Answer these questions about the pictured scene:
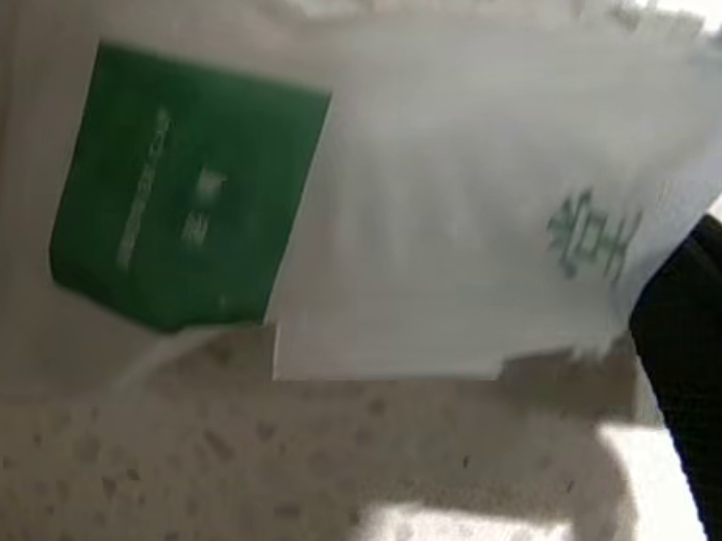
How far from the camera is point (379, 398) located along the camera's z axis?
5.92 inches

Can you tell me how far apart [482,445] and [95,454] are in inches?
2.29

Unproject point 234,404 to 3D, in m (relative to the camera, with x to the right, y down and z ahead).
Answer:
(-0.019, 0.020, 0.150)

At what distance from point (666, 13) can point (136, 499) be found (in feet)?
0.333

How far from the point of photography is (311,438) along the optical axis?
152 millimetres

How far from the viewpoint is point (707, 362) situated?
11.7 cm

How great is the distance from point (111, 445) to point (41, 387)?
0.56 inches

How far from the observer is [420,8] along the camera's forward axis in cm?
13.0

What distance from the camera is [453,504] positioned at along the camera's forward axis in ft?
0.516

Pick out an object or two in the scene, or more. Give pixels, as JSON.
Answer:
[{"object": "green-label sachet", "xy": [183, 189]}]

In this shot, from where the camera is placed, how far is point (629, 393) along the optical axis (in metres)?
0.151

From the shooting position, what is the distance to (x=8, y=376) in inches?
5.79

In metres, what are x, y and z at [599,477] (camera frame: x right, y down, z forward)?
(0.034, 0.030, 0.156)

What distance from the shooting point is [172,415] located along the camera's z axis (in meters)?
0.151
